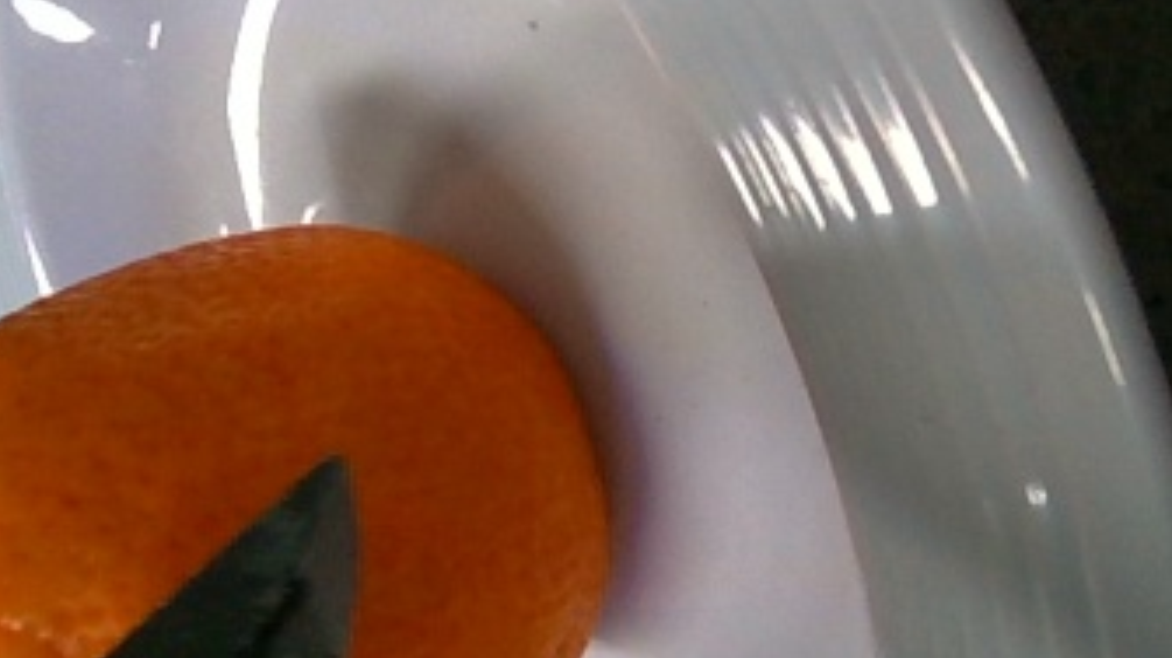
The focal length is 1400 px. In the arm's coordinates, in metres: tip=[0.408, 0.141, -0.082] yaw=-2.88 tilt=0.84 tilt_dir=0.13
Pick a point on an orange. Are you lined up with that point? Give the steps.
Orange: at (232, 442)
Spot straight below the gripper: (974, 363)
Error right in the picture ≈ -0.047 m
Error up in the picture ≈ -0.012 m
Picture right, in the arm's axes = (cos(yaw), sin(yaw)) = (cos(-2.88), sin(-2.88)) = (-0.966, -0.259)
Picture up, in the arm's axes = (-sin(yaw), cos(yaw)) = (0.259, -0.966)
Move = error right × picture right + error up × picture up = -0.047 × (-0.966, -0.259) + (-0.012) × (0.259, -0.966) = (0.042, 0.024) m
New position = tip + move = (0.408, 0.141) + (0.042, 0.024) = (0.450, 0.165) m
Distance to move = √(0.042² + 0.024²) = 0.048 m
Lined up (within 0.02 m)? 0.048 ≥ 0.02, so no
